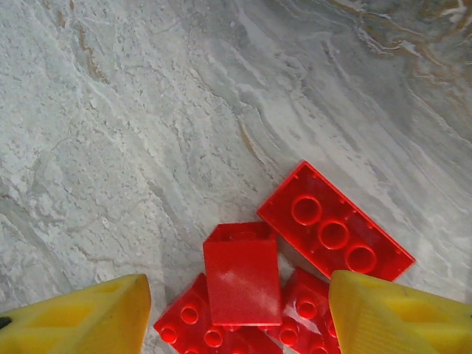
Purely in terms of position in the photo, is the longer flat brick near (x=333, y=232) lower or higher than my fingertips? higher
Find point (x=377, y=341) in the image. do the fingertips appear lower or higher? higher
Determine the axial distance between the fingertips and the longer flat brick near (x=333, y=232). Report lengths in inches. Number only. 1.4
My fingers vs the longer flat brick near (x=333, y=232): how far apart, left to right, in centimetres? 4.2 to the right
